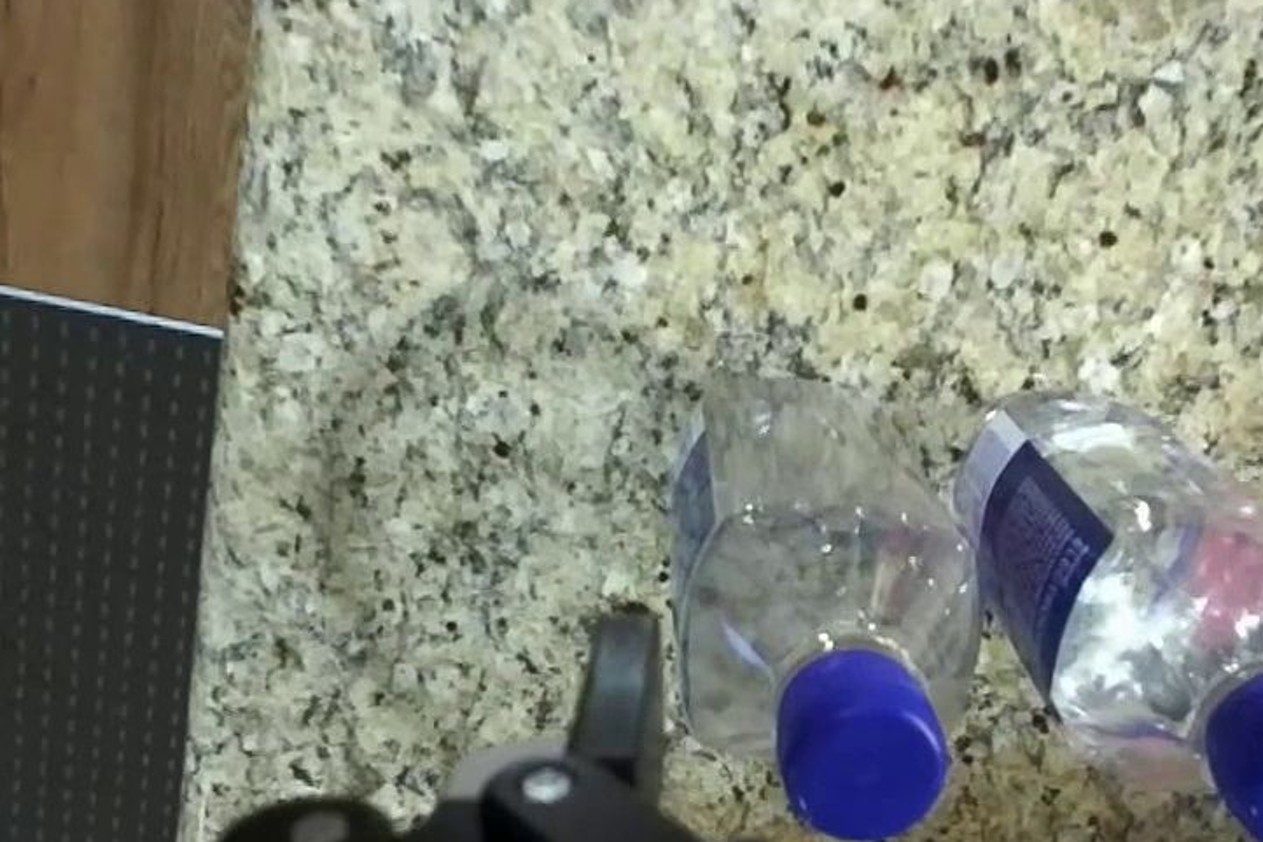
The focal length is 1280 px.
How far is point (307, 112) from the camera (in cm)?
34.7
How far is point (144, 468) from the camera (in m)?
1.229
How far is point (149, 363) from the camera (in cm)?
119.6
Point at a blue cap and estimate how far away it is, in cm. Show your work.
Location: (859, 727)
Edge pixels: (862, 650), (862, 841)
Apparent size = 841 - 650 = 191 px
Physical size ≈ 3.4 cm
Distance from the camera = focal length × physical size / apparent size = 1280 × 3.4 / 191 = 22.8 cm
